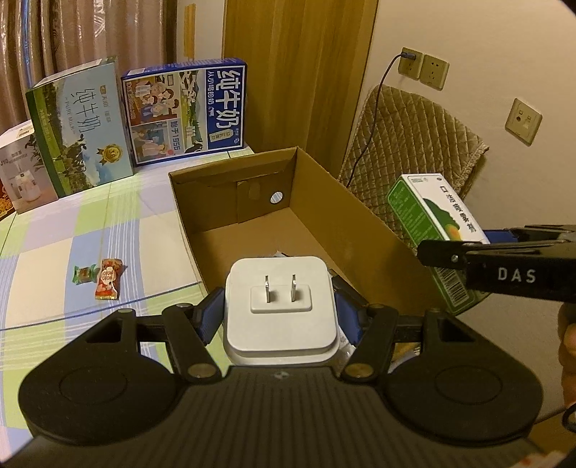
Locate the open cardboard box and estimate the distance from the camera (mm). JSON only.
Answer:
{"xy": [324, 201], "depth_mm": 401}

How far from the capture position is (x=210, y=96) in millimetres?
529

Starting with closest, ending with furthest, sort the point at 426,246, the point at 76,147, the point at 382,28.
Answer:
1. the point at 426,246
2. the point at 76,147
3. the point at 382,28

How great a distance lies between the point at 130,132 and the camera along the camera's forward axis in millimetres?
504

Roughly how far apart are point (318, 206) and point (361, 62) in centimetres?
65.4

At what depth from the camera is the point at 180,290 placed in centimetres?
35.8

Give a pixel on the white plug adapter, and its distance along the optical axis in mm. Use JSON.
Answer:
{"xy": [281, 306], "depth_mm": 121}

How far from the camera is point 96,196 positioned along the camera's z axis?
47.9 centimetres

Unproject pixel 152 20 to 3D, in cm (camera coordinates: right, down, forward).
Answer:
(-63.2, -101.6, 90.4)

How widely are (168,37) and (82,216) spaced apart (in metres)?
1.107

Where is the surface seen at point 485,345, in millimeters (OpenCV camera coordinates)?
(61, 35, 57)

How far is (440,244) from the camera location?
147 mm

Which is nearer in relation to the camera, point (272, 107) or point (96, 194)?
point (96, 194)

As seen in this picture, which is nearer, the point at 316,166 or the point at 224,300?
the point at 224,300

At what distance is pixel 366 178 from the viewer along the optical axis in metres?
0.839

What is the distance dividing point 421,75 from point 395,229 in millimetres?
477

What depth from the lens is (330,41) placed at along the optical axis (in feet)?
2.137

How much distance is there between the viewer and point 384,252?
31.1cm

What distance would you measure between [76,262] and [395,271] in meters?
0.490
